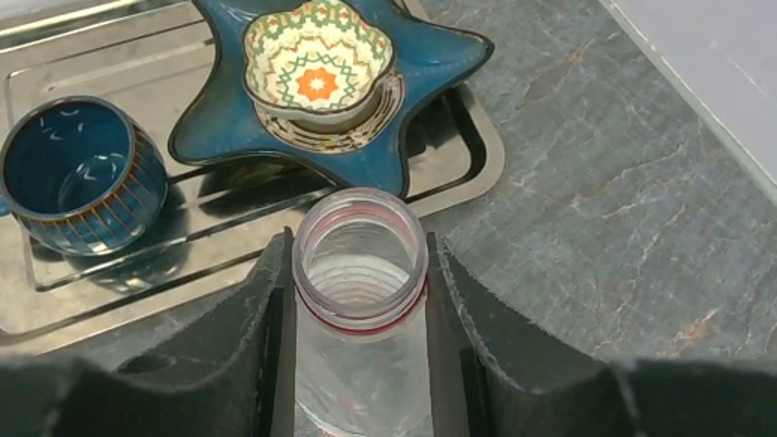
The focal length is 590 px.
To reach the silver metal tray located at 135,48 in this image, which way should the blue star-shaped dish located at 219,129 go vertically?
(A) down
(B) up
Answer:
B
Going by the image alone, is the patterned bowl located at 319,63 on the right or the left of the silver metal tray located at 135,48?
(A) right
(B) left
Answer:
A
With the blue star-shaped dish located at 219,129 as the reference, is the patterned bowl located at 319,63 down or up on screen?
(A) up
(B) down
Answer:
A
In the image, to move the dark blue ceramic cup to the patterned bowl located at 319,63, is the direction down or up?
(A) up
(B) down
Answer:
A
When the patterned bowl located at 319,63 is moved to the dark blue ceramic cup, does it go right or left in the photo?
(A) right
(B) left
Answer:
B
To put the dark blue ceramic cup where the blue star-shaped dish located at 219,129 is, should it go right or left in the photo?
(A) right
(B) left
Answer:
A
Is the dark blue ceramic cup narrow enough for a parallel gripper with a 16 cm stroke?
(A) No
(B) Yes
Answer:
B
